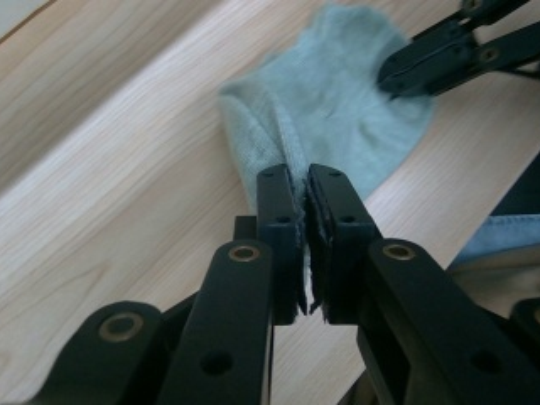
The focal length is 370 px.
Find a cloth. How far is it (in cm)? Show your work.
Pixel: (309, 113)
Edges: (274, 56), (377, 186)
Apparent span = √((377 - 274)² + (186 - 56)²) = 166 px
Real span ≈ 7.8 cm
Distance = focal length · real span / apparent span = 370 · 7.8 / 166 = 17.4 cm
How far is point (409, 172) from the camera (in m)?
0.191
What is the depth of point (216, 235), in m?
0.166
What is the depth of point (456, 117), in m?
0.199
